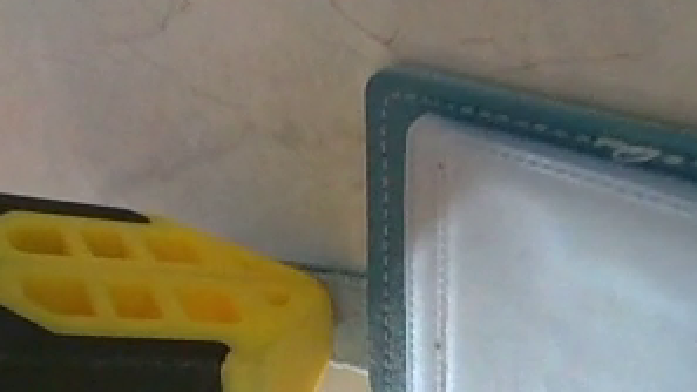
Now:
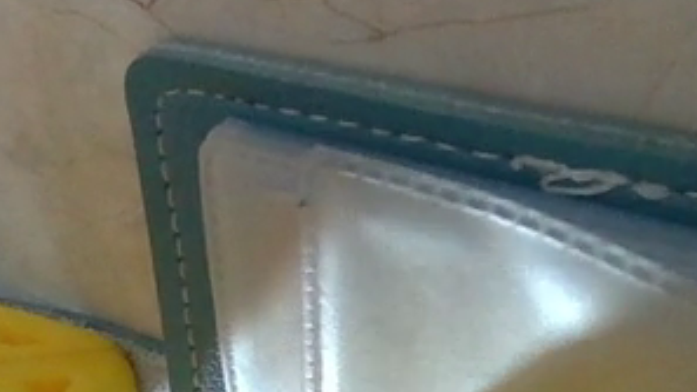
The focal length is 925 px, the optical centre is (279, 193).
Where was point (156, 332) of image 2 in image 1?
[360, 260]
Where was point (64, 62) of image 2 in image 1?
[327, 75]
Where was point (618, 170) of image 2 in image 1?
[656, 147]
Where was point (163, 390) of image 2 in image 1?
[359, 305]
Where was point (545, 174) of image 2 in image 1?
[615, 149]
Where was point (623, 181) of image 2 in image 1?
[658, 154]
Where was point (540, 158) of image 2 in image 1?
[613, 139]
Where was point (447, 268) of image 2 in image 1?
[554, 202]
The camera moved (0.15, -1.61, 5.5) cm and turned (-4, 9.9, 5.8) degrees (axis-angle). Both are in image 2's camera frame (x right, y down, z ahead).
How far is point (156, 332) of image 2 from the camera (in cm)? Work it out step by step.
Match in image 1: (360, 260)
Lens distortion: small
Corrected for the turn = (360, 260) rotated by (4, -9.9, -5.8) degrees = (203, 195)
Shift in y = 195 − 332 = -137 px
Pixels from centre = 195 − 193 = 2 px
Depth = (focal length × move down − pixels from centre × move ahead) / shift = (925 × (-1.61) − 2 × 5.5) / (-137) = (-1489.25 − 11) / (-137) = -1500.25 / (-137) = 11.0 cm
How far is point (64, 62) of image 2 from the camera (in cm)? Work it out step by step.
Match in image 1: (327, 75)
Lens distortion: small
Corrected for the turn = (327, 75) rotated by (4, -9.9, -5.8) degrees = (151, 11)
Shift in x = 151 − 64 = 87 px
Pixels from centre = 151 − 279 = -128 px
Depth = (focal length × move right − pixels from centre × move ahead) / shift = (925 × 0.15 − (-128) × 5.5) / 87 = (138.75 − (-704)) / 87 = 842.75 / 87 = 9.7 cm
